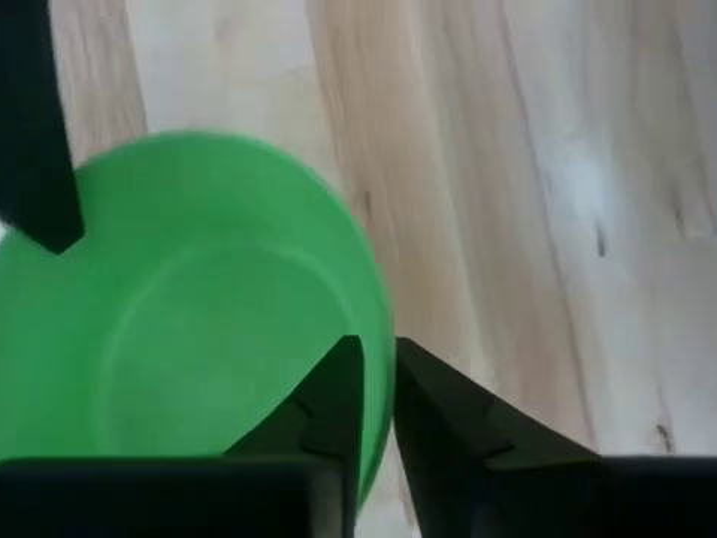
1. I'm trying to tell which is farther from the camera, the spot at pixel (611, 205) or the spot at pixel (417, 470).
the spot at pixel (611, 205)
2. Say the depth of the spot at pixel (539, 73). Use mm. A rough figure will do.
180mm
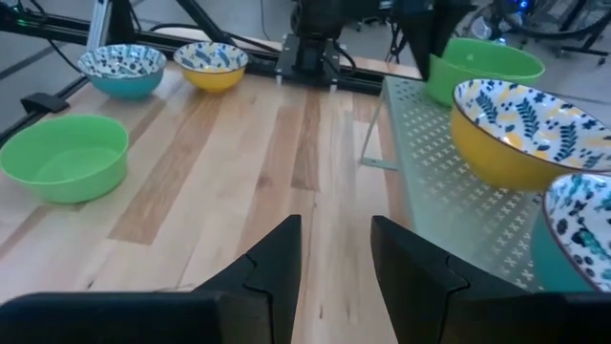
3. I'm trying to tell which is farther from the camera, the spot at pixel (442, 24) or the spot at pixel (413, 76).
the spot at pixel (413, 76)
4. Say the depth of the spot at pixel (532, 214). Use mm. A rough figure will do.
232mm
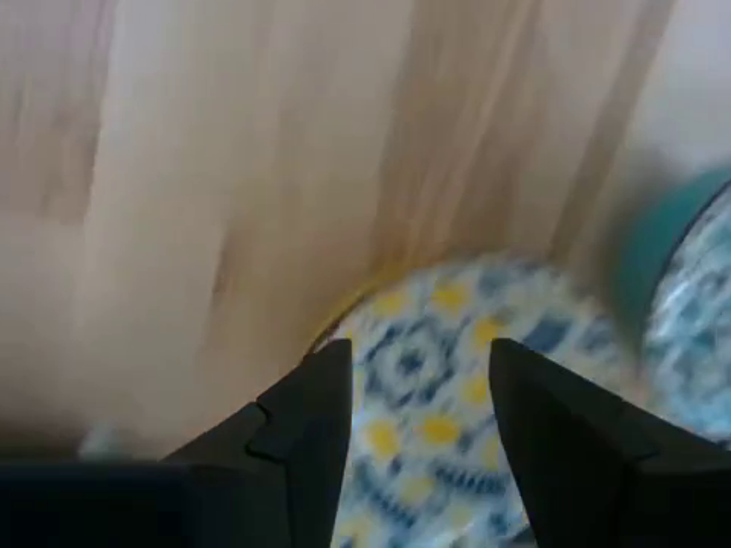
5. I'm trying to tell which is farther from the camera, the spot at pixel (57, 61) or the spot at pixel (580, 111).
the spot at pixel (580, 111)
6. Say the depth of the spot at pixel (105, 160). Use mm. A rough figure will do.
165mm
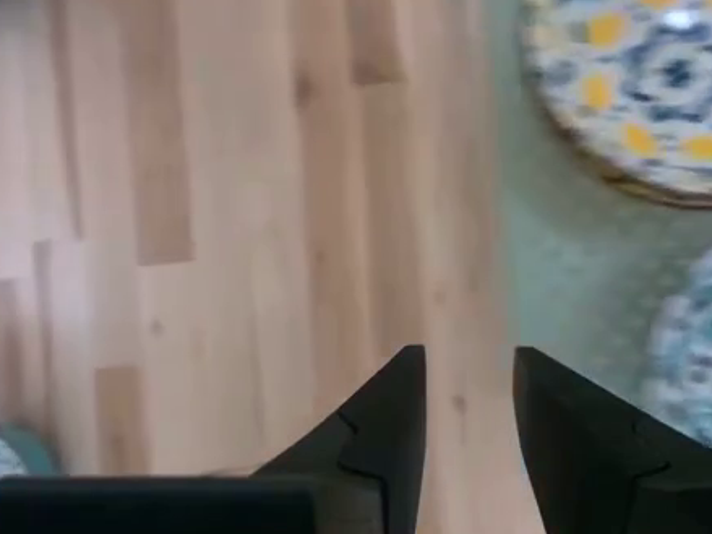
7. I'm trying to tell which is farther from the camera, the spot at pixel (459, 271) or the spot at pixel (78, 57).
the spot at pixel (78, 57)
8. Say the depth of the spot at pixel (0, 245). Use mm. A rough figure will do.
444mm
